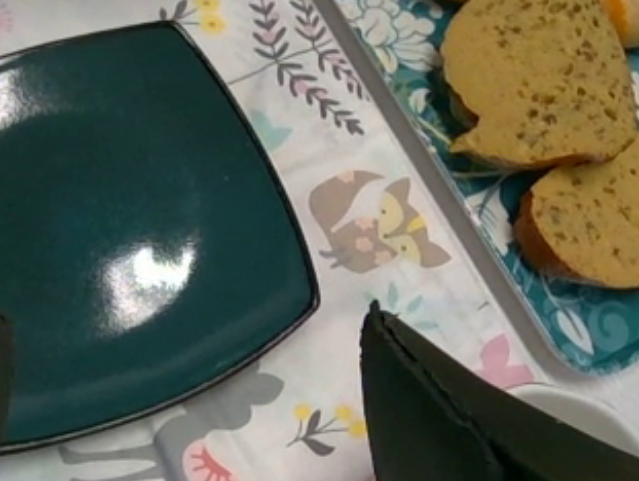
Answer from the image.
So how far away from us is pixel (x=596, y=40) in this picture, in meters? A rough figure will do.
0.42 m
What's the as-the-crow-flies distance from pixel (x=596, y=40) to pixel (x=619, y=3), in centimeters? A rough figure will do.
5 cm
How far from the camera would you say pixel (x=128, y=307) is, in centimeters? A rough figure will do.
34 cm
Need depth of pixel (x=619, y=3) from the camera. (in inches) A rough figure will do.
18 in
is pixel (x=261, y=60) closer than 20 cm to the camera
no
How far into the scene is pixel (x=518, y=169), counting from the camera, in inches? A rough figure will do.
17 in
